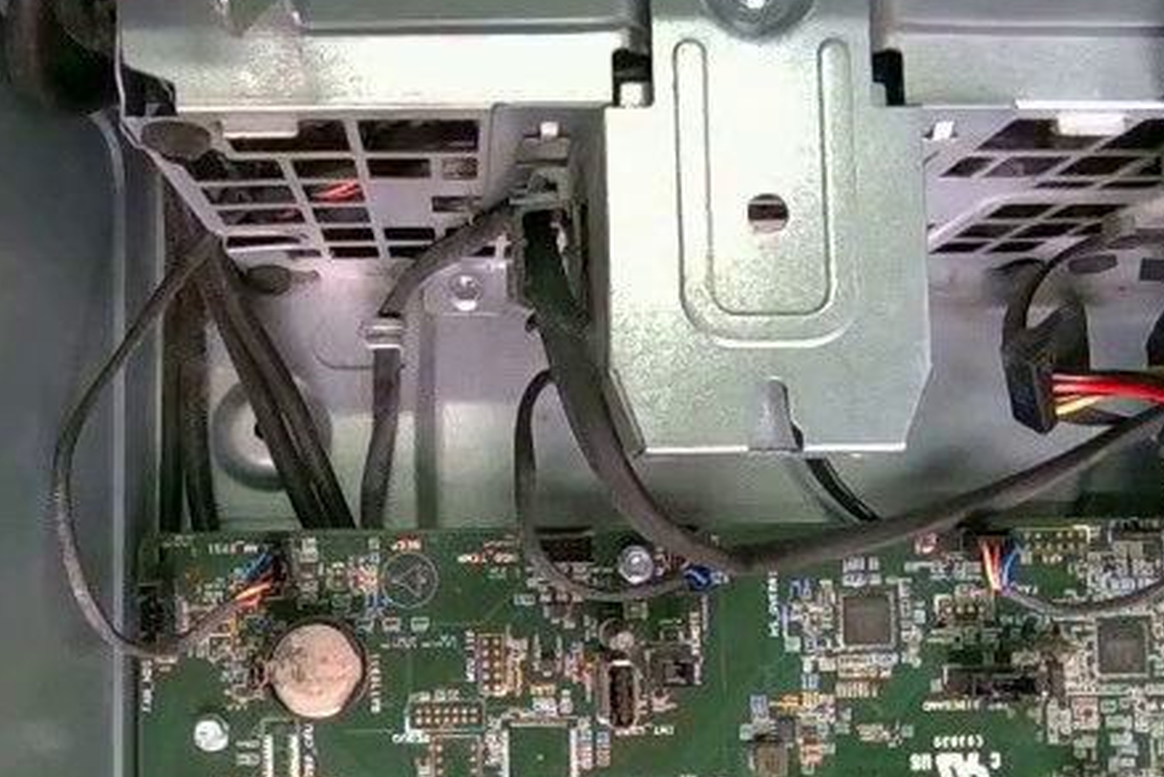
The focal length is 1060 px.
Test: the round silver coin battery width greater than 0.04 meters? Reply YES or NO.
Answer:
NO
